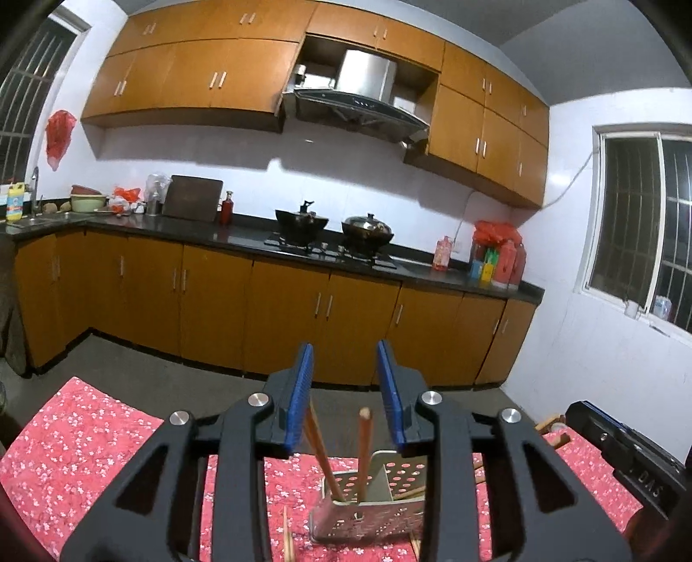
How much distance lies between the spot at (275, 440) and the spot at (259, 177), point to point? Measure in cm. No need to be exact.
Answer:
183cm
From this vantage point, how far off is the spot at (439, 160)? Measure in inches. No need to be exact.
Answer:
59in
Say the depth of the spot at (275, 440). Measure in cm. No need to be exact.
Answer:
6cm
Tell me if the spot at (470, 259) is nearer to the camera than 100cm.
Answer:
no
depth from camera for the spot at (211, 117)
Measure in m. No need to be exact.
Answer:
1.31m
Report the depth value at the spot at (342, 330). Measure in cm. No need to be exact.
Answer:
139cm
